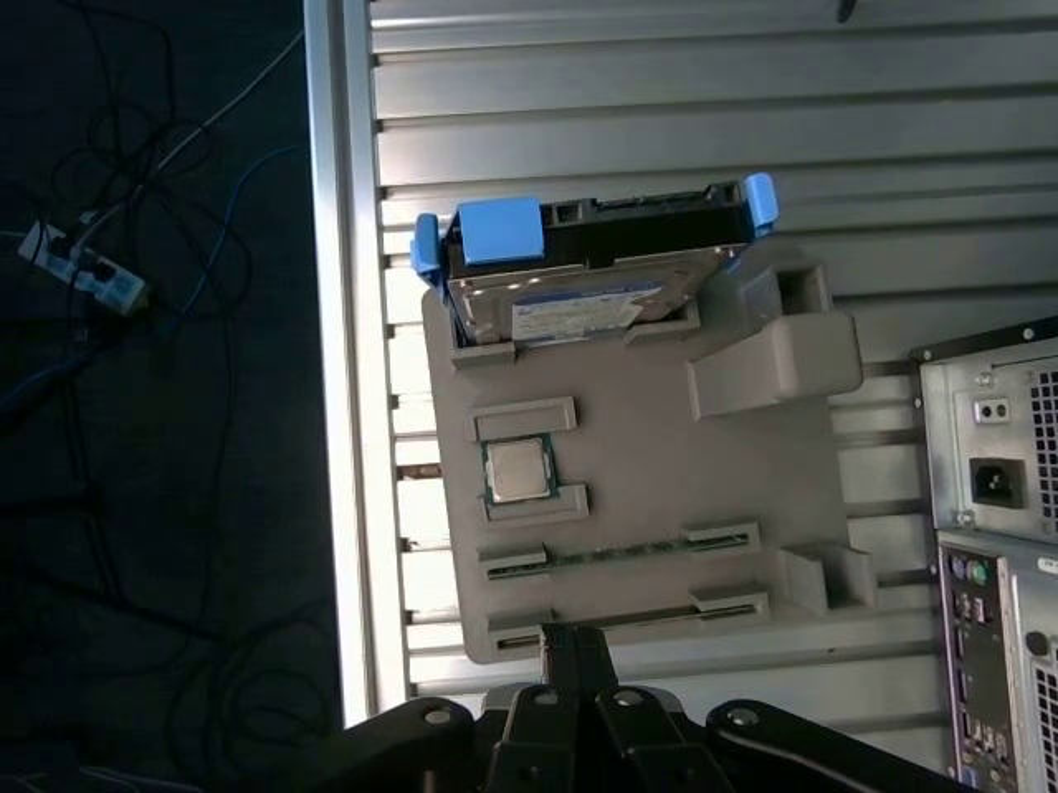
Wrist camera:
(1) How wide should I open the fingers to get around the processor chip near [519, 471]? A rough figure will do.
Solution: 4 cm
